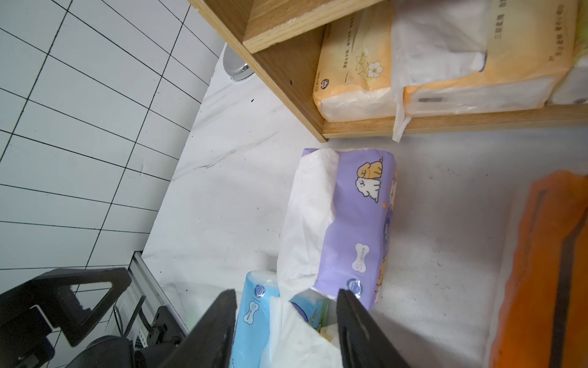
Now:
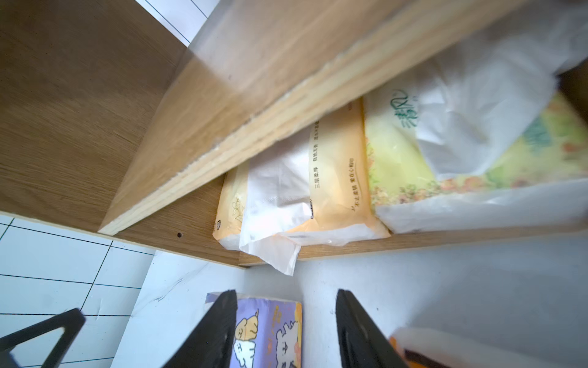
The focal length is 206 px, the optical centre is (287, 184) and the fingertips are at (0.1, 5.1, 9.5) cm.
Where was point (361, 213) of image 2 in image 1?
[561, 63]
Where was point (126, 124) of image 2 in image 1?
out of view
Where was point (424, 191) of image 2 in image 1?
out of view
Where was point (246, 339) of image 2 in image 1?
[370, 178]
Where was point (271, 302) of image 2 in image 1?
[391, 154]
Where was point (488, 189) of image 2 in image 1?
out of view
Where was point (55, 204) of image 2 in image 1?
out of view
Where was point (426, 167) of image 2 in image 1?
out of view
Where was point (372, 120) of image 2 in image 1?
out of view
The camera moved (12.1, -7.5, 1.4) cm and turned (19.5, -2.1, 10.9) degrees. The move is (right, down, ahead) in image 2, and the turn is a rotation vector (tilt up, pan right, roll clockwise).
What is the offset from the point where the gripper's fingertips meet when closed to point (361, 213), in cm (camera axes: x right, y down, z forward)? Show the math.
In image 1: (561, 63)
Lens distortion: small
With the camera's turn undone = (561, 63) rotated by (-19.5, 2.1, -10.9) degrees = (517, 99)
Disparity in x = 517 - 361 = 156 px
Pixels from centre = 517 - 287 = 230 px
Depth = (focal length · move right - pixels from centre · move ahead) / disparity = (206 · 12.1 - 230 · 1.4) / 156 = (2492.6 - 322) / 156 = 2170.6 / 156 = 13.9 cm
Right of the camera ≈ 5.0 cm
Down from the camera ≈ 1.8 cm
From the fingertips = (right, down, depth) - fingertips = (5.0, 1.8, 13.9) - (0.1, 5.1, 9.5) = (4.9, -3.3, 4.4) cm
Between the fingers? no
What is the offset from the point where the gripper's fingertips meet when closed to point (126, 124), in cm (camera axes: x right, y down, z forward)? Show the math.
In image 1: out of view, so can't triangulate
Depth by eye ≈ 22.1 cm
Right of the camera ≈ -17.3 cm
Down from the camera ≈ -6.0 cm
From the fingertips = (right, down, depth) - fingertips = (-17.3, -6.0, 22.1) - (0.1, 5.1, 9.5) = (-17.4, -11.1, 12.6) cm
Between the fingers? no
